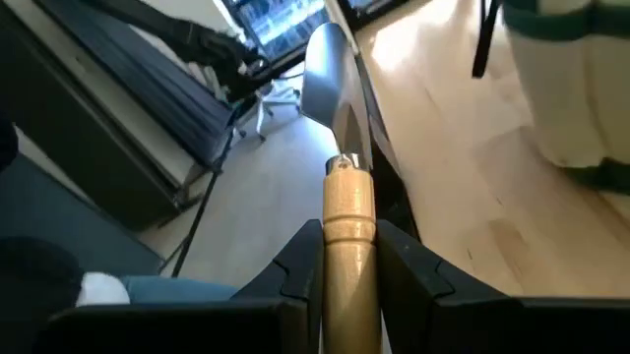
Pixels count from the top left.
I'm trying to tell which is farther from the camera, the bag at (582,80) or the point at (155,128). the point at (155,128)
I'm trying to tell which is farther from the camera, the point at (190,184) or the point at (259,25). the point at (259,25)
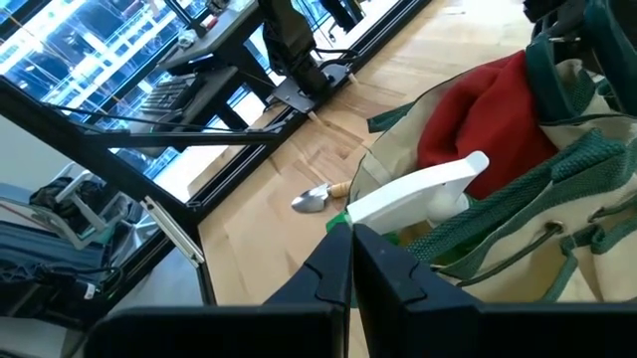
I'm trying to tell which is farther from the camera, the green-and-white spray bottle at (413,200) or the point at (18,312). the point at (18,312)
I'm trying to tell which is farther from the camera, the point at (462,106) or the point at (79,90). the point at (79,90)
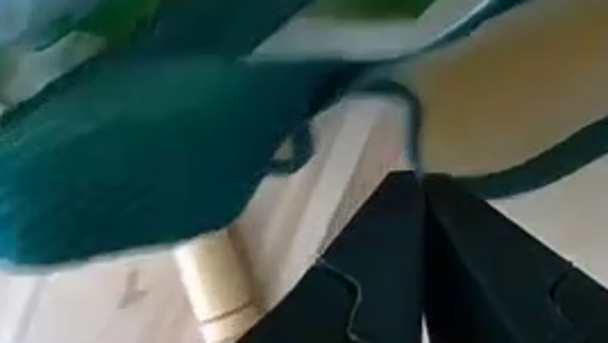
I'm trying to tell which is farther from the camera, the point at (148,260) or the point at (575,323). the point at (148,260)
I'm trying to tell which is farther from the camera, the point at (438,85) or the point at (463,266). the point at (438,85)
